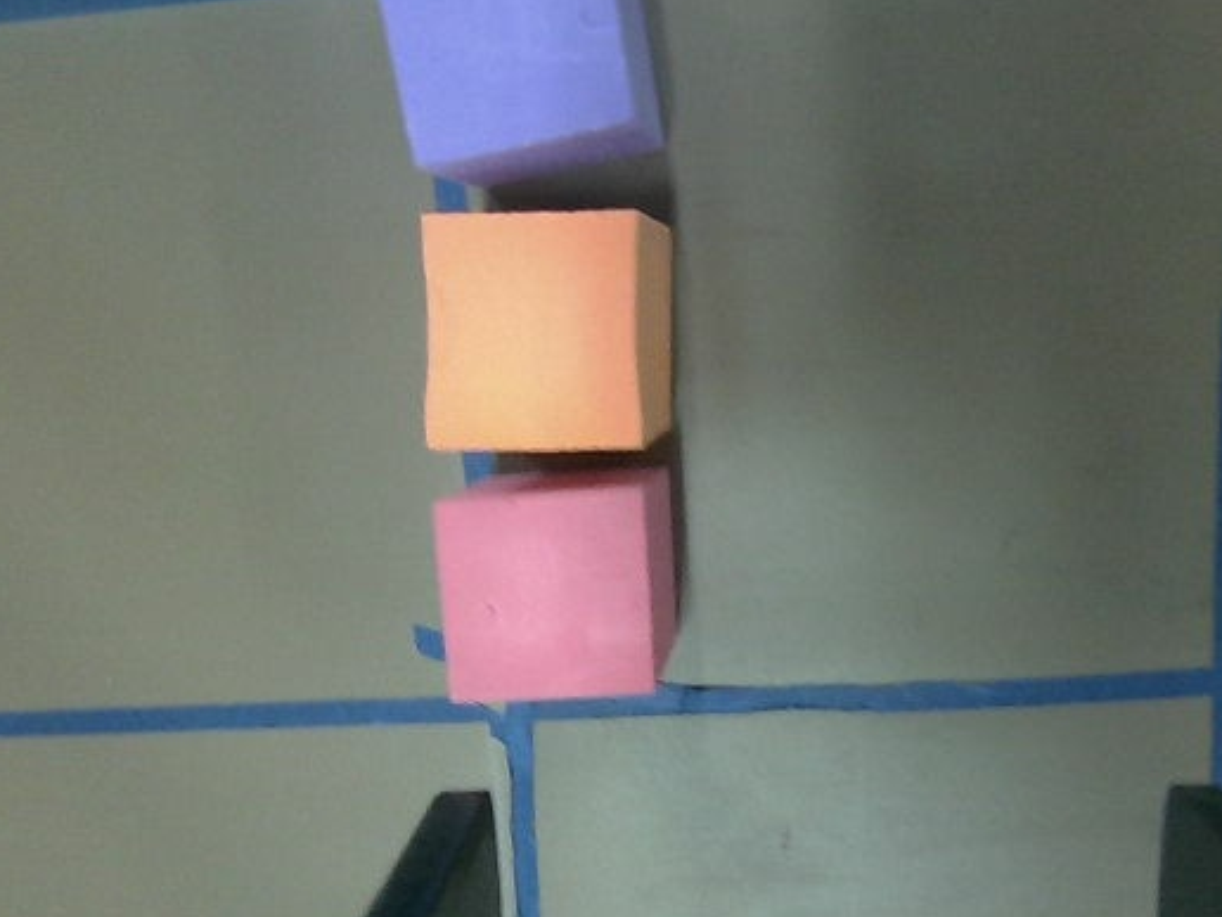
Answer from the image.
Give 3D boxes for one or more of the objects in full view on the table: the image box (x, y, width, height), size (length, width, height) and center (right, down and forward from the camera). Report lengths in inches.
orange cube: [424, 211, 249, 242], [2.4, 2.3, 2.3], [-0.5, -1.4, 12.8] in
pink cube: [433, 467, 242, 234], [2.4, 2.4, 2.3], [-0.4, 1.3, 13.2] in

